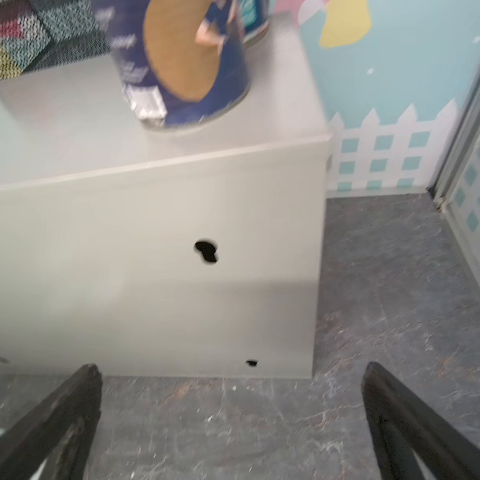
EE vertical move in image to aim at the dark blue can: Up
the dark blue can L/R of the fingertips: Left
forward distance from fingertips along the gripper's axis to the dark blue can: 3 inches
